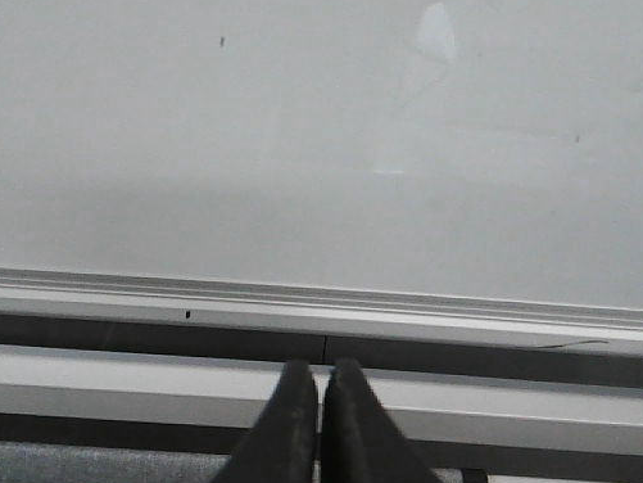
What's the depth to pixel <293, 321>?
about 27.2cm

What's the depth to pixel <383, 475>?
about 7.7cm

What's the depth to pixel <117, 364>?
about 28.1cm

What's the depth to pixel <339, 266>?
about 29.1cm

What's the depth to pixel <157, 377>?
about 28.3cm

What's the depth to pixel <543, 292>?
about 29.2cm

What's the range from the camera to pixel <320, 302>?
about 27.5cm

